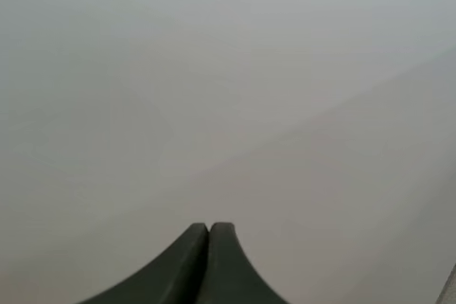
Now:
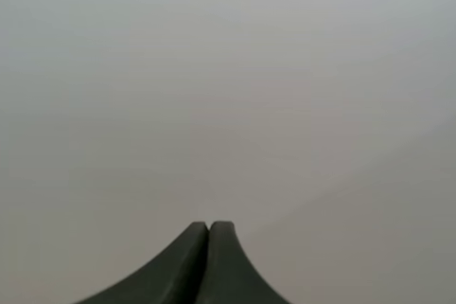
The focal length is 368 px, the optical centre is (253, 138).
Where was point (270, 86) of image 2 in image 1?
[169, 57]
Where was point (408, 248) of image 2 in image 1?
[294, 219]
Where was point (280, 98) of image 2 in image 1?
[179, 71]
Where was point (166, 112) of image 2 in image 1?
[50, 73]
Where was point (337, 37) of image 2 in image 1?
[243, 13]
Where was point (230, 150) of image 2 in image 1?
[123, 119]
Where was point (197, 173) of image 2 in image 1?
[86, 141]
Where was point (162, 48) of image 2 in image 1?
[43, 0]
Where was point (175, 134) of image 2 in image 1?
[61, 98]
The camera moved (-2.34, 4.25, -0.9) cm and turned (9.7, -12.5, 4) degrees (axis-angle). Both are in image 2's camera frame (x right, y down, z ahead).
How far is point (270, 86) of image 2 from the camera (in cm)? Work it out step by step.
Match in image 1: (169, 57)
Lens distortion: small
Corrected for the turn = (169, 57) rotated by (-9.7, 12.5, -4) degrees = (249, 125)
Disparity in y = 125 - 86 = 39 px
Pixels from centre = 125 - 138 = -13 px
Depth = (focal length * move down - pixels from centre * move ahead) / disparity = (368 * 4.25 - (-13) * (-0.9)) / 39 = (1564 - 11.7) / 39 = 1552.3 / 39 = 39.8 cm
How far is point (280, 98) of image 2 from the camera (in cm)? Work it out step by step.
Match in image 1: (179, 71)
Lens distortion: small
Corrected for the turn = (179, 71) rotated by (-9.7, 12.5, -4) degrees = (259, 137)
Disparity in y = 137 - 98 = 39 px
Pixels from centre = 137 - 138 = -1 px
Depth = (focal length * move down - pixels from centre * move ahead) / disparity = (368 * 4.25 - (-1) * (-0.9)) / 39 = (1564 - 0.9) / 39 = 1563.1 / 39 = 40.1 cm
